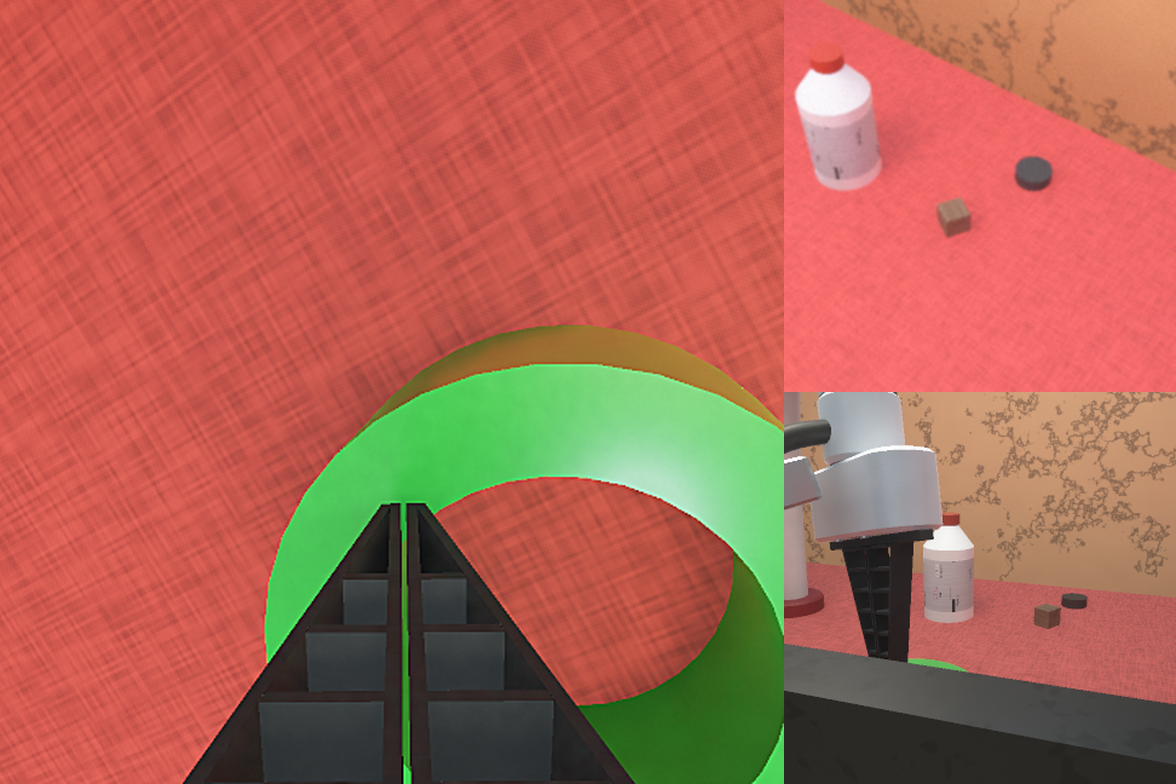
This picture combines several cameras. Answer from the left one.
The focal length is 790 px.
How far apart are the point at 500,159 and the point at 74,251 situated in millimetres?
108

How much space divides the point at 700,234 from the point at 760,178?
16mm

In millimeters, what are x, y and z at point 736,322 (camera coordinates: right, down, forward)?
(74, -15, 171)

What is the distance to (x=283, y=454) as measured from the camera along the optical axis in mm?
200

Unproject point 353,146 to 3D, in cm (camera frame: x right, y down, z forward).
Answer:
(-0.9, -5.6, 17.9)

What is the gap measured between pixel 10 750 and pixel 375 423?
0.597 feet

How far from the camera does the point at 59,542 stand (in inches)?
8.66

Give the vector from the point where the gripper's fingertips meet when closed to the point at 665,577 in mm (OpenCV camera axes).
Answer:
(62, 18, 46)

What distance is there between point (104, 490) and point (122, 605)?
3.3cm

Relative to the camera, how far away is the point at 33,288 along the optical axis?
20.4 centimetres

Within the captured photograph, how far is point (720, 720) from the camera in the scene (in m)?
0.163

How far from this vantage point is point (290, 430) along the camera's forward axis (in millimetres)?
198

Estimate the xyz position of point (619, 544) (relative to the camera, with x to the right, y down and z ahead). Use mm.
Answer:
(54, 36, 187)

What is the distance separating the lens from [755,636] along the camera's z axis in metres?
0.161

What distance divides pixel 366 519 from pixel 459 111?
0.299 feet

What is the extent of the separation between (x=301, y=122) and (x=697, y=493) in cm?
11.7

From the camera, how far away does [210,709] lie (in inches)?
8.73

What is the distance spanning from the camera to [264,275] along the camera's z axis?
191mm

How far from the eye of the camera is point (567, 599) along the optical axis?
192mm
